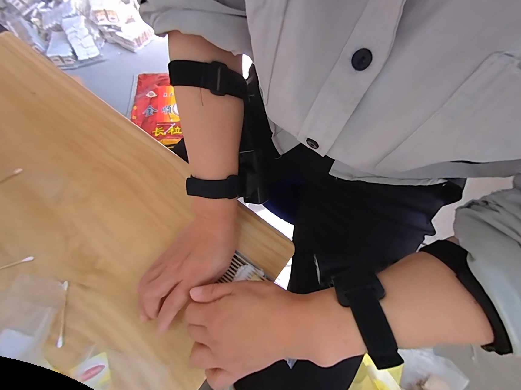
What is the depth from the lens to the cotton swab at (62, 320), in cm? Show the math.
Edge pixels: (65, 280), (59, 348)
Real size across the line of sight: about 8.2 cm
Apparent size = sqrt((65 - 59)^2 + (348 - 280)^2) = 68 px
Focal length: about 220 px
Depth = focal length * real size / apparent size = 220 * 8.2 / 68 = 26.5 cm
